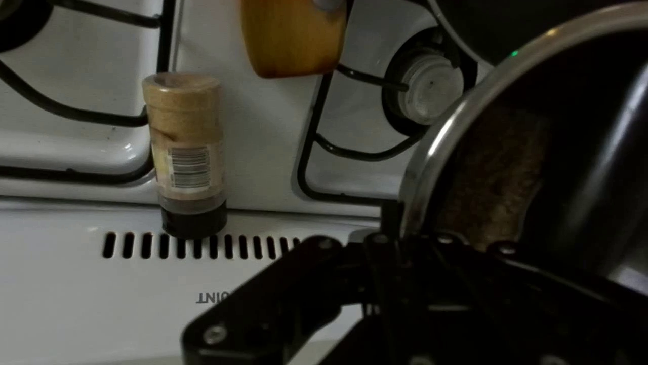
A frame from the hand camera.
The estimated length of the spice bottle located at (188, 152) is 11 cm.
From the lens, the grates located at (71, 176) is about 25 cm away.
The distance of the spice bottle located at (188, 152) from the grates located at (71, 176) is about 9 cm.
